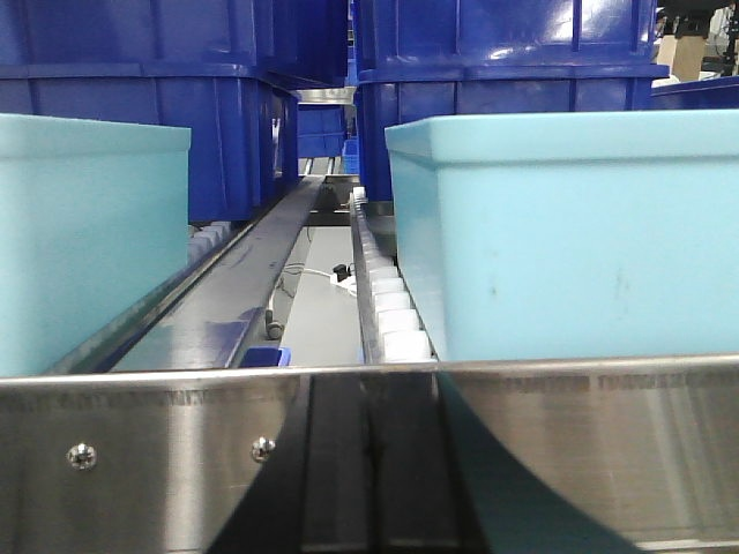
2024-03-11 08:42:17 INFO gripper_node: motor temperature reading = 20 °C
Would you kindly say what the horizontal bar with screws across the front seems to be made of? It seems to be made of shiny metal.
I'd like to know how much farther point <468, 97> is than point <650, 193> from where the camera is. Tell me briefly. By about 16.3 inches.
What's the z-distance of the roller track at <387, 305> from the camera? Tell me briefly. About 14.7 inches.
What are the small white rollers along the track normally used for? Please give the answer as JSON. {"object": "white rollers", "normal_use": "letting items slide or roll easily along the track"}
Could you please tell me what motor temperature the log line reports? The log line reports a motor temperature of 20 °C.
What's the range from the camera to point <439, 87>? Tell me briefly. The depth is 25.8 inches.
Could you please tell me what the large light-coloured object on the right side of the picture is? It is a light blue plastic bin.
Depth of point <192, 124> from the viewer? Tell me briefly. Somewhere near 23.8 inches.
